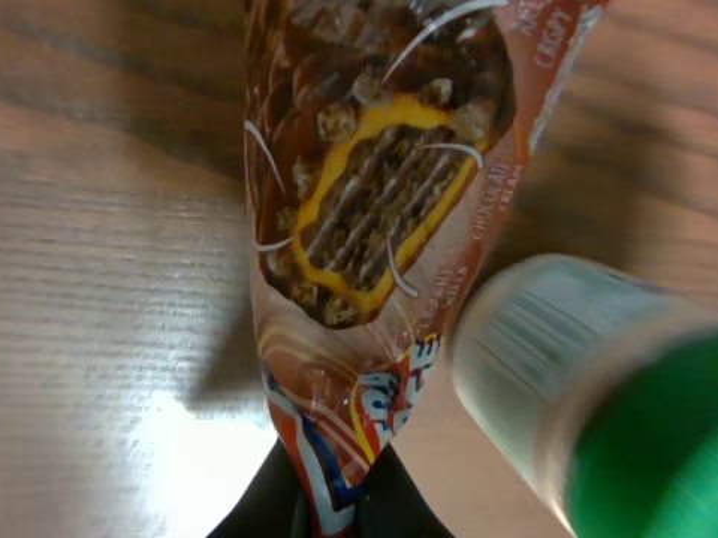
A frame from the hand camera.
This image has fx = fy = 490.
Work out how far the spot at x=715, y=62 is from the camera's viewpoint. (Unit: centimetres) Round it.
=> around 16cm
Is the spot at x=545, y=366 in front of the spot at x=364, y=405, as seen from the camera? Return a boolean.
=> false
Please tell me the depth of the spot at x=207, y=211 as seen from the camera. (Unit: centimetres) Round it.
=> around 13cm
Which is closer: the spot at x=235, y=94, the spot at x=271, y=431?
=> the spot at x=235, y=94
